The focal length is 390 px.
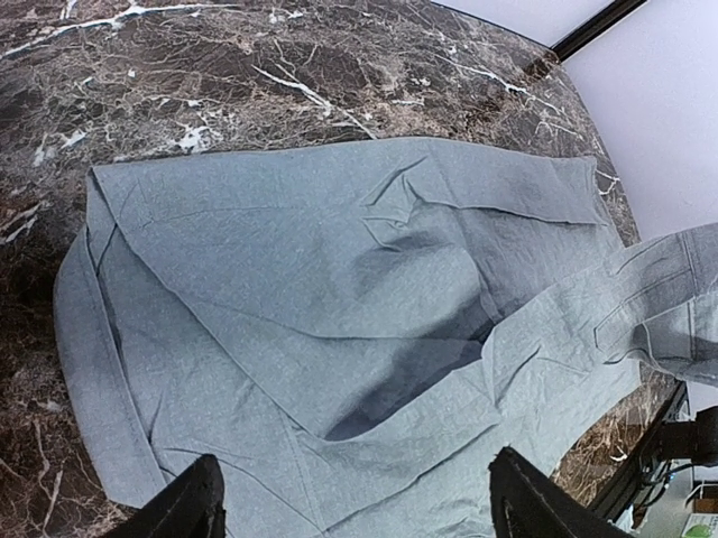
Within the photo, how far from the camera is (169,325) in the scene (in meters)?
0.200

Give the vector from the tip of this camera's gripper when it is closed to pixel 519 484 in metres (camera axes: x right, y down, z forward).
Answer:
(0.037, -0.005, -0.020)

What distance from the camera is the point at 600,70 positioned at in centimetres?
61.5

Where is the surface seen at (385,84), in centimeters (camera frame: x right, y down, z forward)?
(3.6, -18.8, 35.7)

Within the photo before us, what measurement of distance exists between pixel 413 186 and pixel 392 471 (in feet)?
0.748

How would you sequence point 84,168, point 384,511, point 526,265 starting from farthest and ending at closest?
point 526,265, point 384,511, point 84,168

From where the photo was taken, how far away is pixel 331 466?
0.232 m

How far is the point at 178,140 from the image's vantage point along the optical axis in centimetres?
25.0

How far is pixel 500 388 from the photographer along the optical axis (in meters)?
0.301

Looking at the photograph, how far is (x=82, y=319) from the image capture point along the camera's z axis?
175mm

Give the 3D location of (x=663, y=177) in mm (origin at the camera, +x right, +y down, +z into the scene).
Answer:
(603, -178, 552)

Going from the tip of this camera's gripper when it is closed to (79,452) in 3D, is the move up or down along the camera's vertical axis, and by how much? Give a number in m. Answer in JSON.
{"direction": "down", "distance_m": 0.054}

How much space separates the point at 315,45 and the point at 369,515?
40.8cm

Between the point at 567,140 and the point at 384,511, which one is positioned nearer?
the point at 384,511

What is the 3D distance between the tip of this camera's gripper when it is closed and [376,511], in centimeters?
18.7

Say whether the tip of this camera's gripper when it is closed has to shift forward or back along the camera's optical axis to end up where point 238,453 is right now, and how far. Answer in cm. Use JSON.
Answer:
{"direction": "forward", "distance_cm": 11.4}

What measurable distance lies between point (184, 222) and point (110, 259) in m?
0.051

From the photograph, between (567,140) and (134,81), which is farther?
(567,140)

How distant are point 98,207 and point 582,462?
1.688ft

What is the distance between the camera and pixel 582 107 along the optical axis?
23.49 inches

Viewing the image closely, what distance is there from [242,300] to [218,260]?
1.12 inches

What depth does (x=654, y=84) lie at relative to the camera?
0.521 m

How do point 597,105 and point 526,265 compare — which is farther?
point 597,105

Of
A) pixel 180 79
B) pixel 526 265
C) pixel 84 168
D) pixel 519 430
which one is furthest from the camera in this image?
pixel 526 265

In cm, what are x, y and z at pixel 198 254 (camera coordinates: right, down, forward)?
(-8.9, -0.9, 21.5)

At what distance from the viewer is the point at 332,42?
0.344 meters
